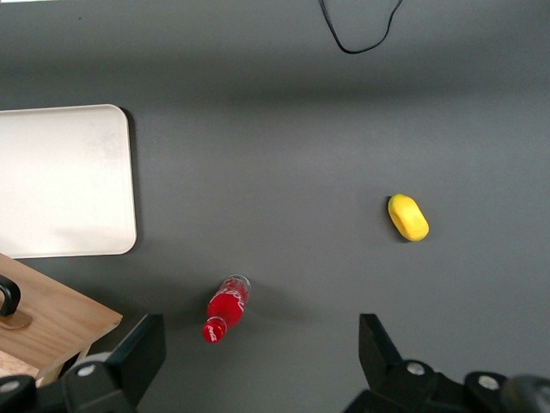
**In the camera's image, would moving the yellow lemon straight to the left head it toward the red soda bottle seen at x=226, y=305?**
yes

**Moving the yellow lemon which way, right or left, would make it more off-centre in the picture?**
right

